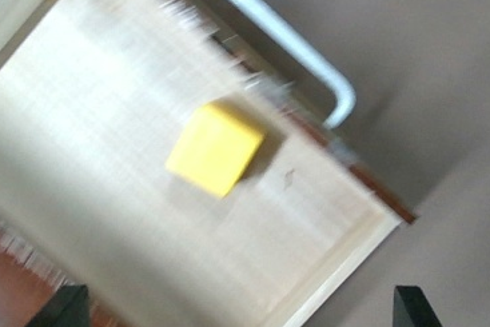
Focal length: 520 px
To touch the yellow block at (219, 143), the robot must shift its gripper 0.031 m to the left, 0.014 m up and 0.218 m forward.
